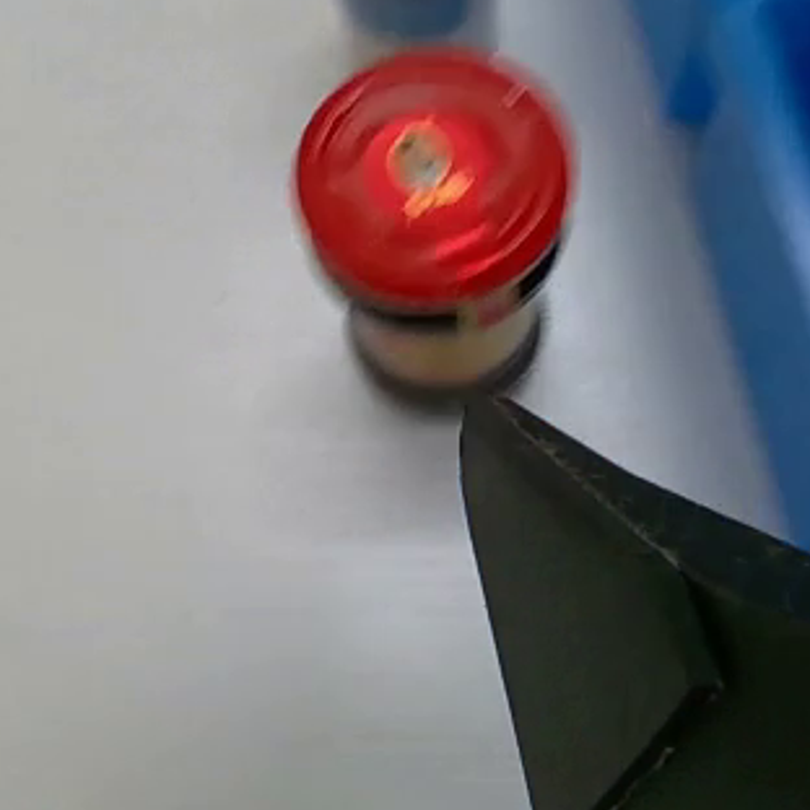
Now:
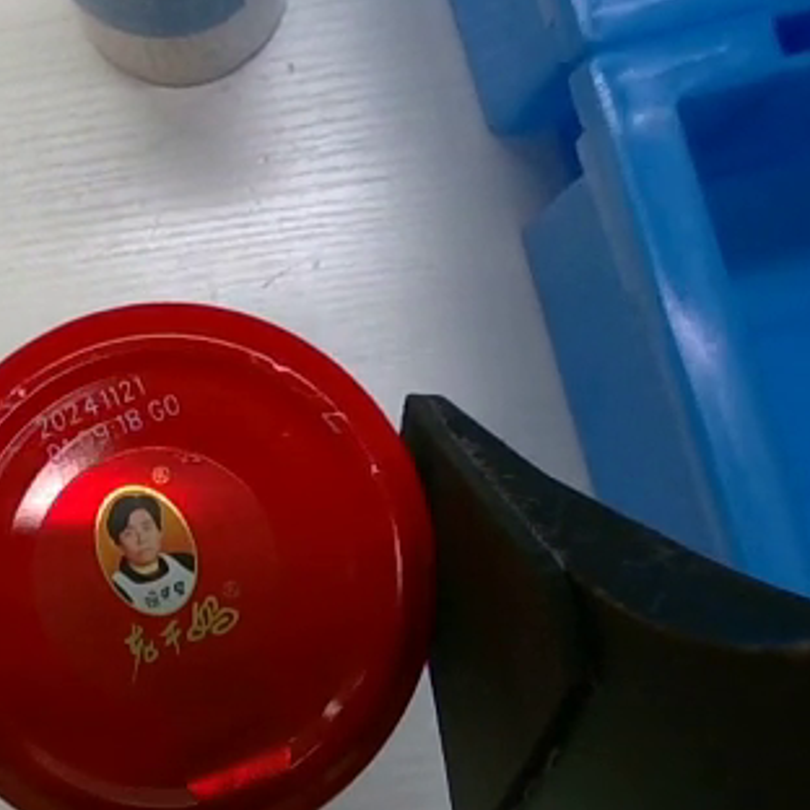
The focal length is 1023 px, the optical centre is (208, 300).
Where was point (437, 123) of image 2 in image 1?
[620, 120]
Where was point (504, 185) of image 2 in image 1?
[675, 163]
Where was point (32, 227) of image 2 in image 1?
hidden
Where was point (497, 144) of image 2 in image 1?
[668, 134]
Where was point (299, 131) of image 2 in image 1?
hidden
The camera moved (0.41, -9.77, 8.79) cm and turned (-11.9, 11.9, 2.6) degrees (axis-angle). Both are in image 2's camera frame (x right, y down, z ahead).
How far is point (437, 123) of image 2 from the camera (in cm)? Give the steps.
Same point in image 1: (620, 120)
Lens distortion: small
Without the rotation = (620, 120) rotated by (11.9, -11.9, -2.6) degrees = (392, -107)
Disparity in y = -107 - 123 = -230 px
Pixels from centre = -107 - 300 = -407 px
Depth = (focal length × move down - pixels from centre × move ahead) / disparity = (1023 × (-9.77) - (-407) × 8.79) / (-230) = (-9994.71 - (-3577.53)) / (-230) = -6417.18 / (-230) = 27.9 cm
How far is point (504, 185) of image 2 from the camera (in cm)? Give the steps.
Same point in image 1: (675, 163)
Lens distortion: small
Without the rotation = (675, 163) rotated by (11.9, -11.9, -2.6) degrees = (442, -62)
Disparity in y = -62 - 185 = -247 px
Pixels from centre = -62 - 300 = -362 px
Depth = (focal length × move down - pixels from centre × move ahead) / disparity = (1023 × (-9.77) - (-362) × 8.79) / (-247) = (-9994.71 - (-3181.98)) / (-247) = -6812.73 / (-247) = 27.6 cm
